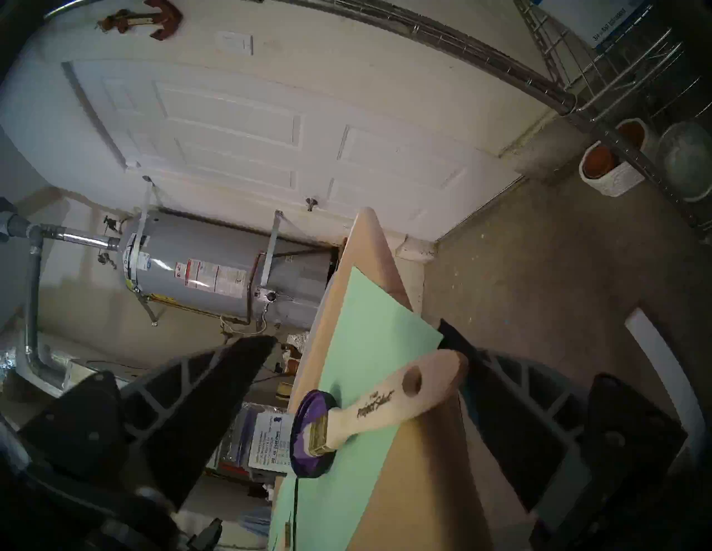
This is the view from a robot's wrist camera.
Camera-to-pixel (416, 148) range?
105.7 cm.
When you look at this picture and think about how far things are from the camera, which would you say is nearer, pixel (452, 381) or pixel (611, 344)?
Pixel (452, 381).
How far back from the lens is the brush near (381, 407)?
11.6 cm.
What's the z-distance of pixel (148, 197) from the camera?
157.3 cm.
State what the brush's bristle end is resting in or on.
The bristle end is at the round, dark-rimmed dish of purple.
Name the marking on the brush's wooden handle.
Dark printed lettering
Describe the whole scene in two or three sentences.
The view, tilted on its side, shows a garage or utility area with a grey water heater near a white panelled door. In front, between two black gripper fingers, a paintbrush with a wooden handle and a round dish of purple rest on a green sheet on a tan surface. A metal wire rack and some pots are at the upper right.
